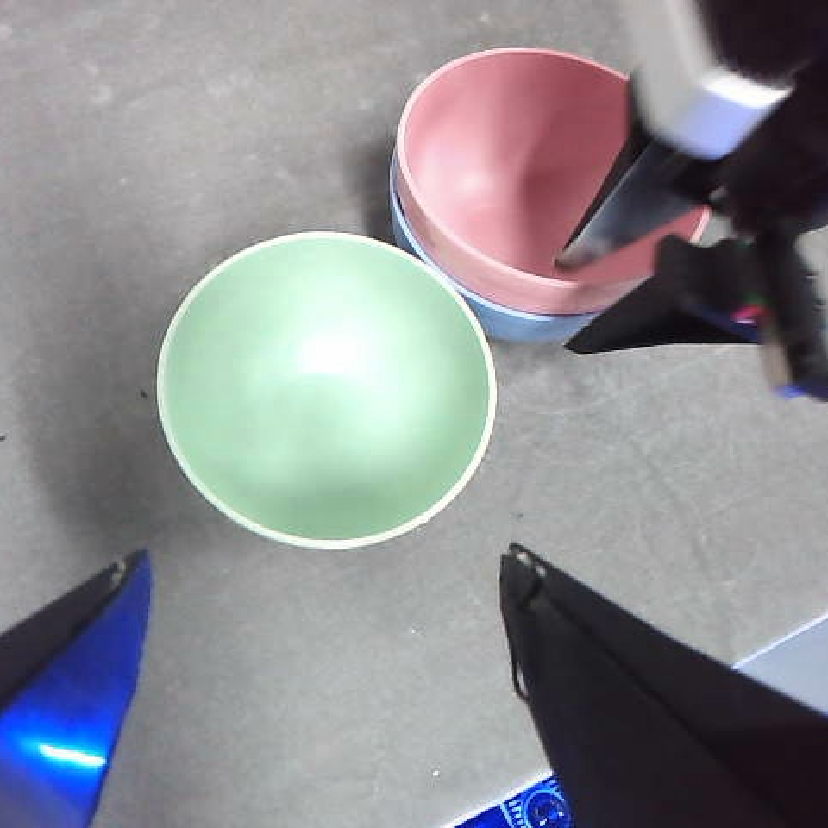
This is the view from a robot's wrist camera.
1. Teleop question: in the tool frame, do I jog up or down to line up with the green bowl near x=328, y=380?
down
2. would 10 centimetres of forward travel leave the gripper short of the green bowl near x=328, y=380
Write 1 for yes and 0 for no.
1
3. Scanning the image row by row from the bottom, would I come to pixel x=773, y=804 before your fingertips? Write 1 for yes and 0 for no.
1
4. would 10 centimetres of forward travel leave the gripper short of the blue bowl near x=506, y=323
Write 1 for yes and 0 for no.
1
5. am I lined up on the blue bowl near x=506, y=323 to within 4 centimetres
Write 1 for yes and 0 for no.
0
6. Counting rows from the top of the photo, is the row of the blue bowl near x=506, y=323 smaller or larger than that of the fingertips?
smaller
